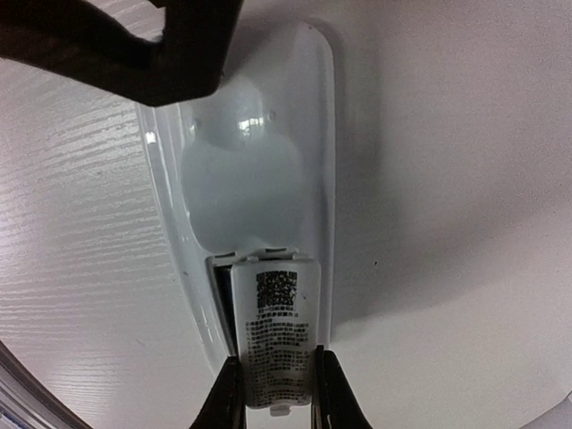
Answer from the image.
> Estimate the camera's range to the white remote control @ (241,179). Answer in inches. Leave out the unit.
2.8
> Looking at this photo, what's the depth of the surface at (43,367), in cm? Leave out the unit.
13.8
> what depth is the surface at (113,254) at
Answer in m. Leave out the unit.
0.101
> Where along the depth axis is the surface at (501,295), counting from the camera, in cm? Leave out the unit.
13.4
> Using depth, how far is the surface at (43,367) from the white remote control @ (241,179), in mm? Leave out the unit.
187
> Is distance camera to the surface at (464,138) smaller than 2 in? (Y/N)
N.
